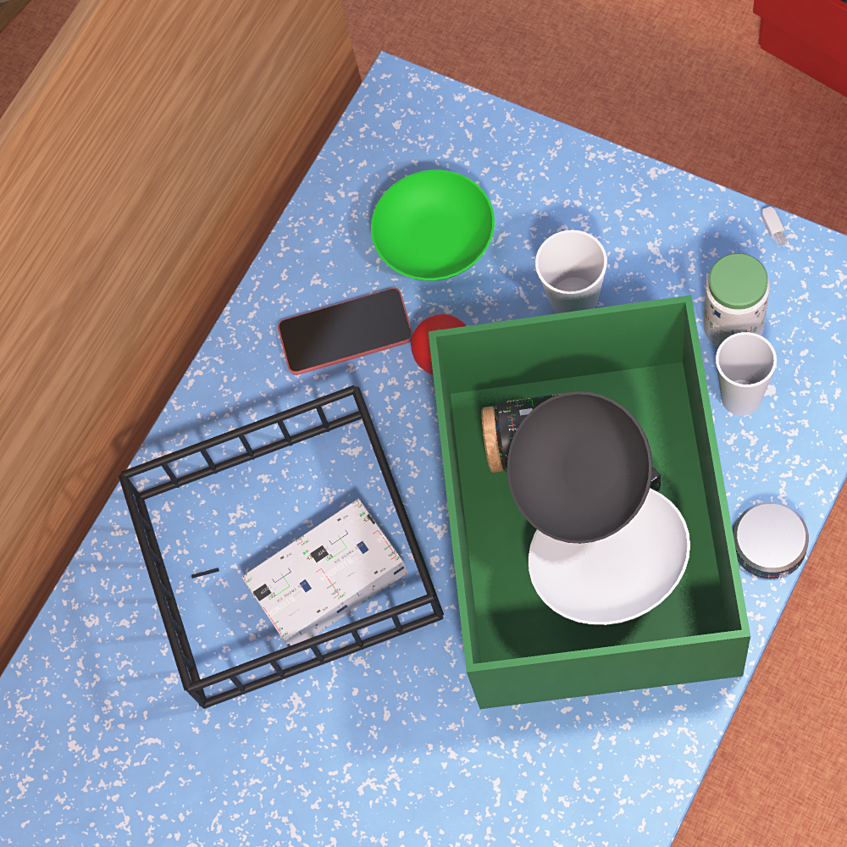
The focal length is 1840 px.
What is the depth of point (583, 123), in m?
3.38
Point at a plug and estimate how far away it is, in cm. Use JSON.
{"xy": [774, 225], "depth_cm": 226.8}
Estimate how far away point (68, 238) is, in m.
2.01
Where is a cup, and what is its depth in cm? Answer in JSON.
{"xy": [572, 270], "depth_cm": 227.2}
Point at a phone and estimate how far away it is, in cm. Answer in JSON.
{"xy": [345, 331], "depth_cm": 228.7}
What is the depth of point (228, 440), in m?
2.17
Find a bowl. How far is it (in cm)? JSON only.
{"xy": [614, 567], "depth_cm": 207.4}
